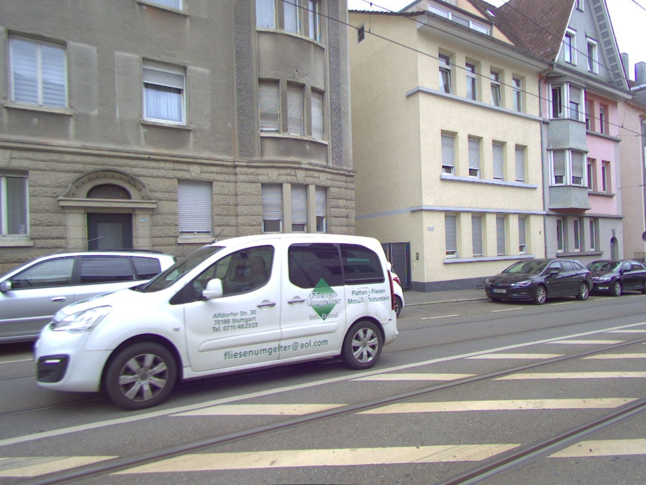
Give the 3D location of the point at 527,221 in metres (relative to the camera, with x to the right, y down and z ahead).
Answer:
(10.13, -0.98, 19.88)

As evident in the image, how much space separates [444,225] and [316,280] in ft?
43.2

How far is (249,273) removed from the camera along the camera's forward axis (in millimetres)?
4583

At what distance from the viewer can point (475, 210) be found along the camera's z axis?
17.7m

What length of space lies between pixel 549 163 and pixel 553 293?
391 inches

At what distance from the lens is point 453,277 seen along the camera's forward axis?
16682mm

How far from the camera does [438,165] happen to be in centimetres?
1652

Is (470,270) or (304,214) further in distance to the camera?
(470,270)

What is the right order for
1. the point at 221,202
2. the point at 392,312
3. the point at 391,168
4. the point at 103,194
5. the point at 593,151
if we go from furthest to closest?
1. the point at 593,151
2. the point at 391,168
3. the point at 221,202
4. the point at 103,194
5. the point at 392,312

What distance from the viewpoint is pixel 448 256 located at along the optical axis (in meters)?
16.6

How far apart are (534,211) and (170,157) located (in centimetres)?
1733

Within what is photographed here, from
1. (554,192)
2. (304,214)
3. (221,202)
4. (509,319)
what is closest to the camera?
(509,319)

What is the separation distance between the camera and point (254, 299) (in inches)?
178

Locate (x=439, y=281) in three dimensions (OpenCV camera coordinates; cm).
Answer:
(475, 154, 1638)

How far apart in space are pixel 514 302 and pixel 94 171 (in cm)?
1303

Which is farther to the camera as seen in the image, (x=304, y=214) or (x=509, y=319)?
(x=304, y=214)

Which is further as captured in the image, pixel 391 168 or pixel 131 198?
pixel 391 168

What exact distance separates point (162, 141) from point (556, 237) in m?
20.5

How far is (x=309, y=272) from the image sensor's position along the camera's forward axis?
523 cm

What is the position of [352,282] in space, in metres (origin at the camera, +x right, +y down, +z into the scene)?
(0.39, 0.51, 5.27)

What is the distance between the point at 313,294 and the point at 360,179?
14.8 metres

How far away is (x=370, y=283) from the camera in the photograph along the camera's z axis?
213 inches

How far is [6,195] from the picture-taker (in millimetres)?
9828
